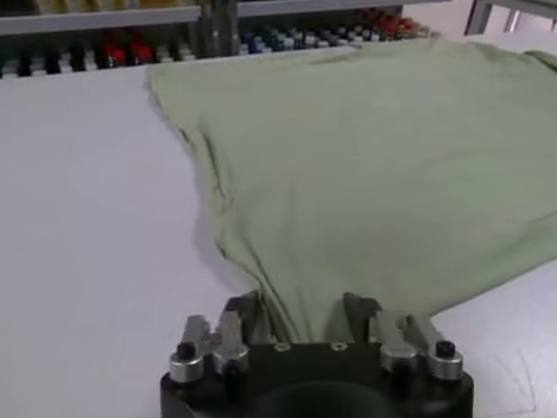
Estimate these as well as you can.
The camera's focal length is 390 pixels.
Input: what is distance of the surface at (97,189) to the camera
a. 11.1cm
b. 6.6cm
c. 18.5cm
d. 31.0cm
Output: d.
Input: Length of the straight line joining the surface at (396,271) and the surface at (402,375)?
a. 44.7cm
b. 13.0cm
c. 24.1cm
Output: b.
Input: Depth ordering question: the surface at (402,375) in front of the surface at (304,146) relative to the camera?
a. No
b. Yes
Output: b.
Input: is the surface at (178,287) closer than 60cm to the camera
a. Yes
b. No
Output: a.
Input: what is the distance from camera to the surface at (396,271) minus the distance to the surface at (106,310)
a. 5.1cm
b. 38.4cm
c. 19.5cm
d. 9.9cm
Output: a.
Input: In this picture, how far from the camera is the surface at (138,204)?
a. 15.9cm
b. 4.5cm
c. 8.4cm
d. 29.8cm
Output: d.
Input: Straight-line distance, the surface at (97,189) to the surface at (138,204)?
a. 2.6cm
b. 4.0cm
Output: b.
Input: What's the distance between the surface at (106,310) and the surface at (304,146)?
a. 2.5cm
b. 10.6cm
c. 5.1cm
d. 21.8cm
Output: d.
